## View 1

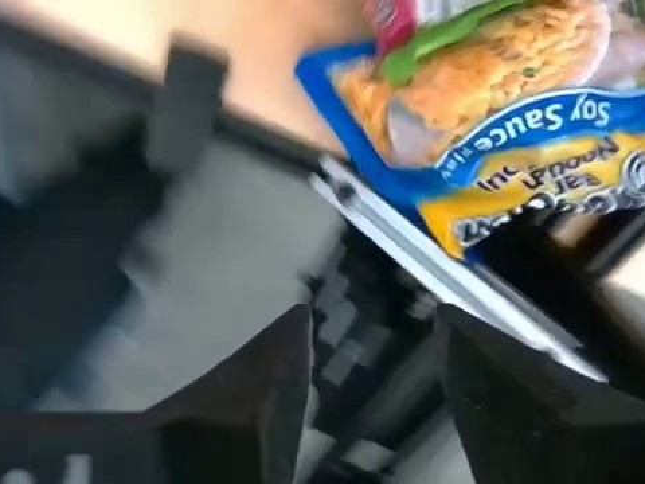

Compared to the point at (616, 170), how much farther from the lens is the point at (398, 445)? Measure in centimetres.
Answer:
About 17.0 cm.
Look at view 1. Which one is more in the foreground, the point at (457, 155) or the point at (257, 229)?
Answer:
The point at (457, 155).
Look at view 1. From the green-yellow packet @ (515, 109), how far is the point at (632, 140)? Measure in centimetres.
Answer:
About 5.5 cm.
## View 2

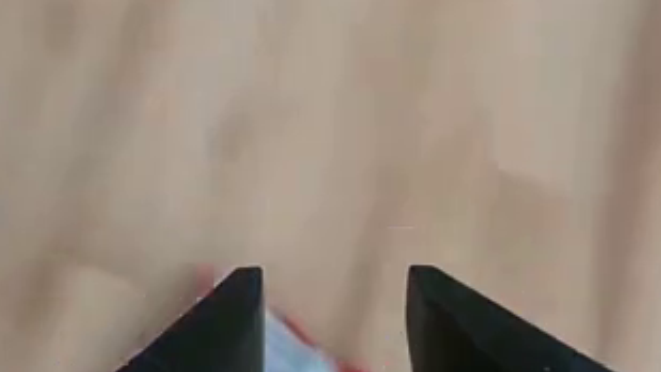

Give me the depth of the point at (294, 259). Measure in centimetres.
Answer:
About 33.7 cm.
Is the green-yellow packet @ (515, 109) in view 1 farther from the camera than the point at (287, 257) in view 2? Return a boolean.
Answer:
False
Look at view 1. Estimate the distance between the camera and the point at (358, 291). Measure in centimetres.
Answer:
About 26.5 cm.
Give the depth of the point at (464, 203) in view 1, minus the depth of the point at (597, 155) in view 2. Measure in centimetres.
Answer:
-21.5 cm.
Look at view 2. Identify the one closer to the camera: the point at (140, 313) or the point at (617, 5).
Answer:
The point at (140, 313).
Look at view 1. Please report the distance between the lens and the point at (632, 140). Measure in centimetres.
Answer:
About 16.8 cm.
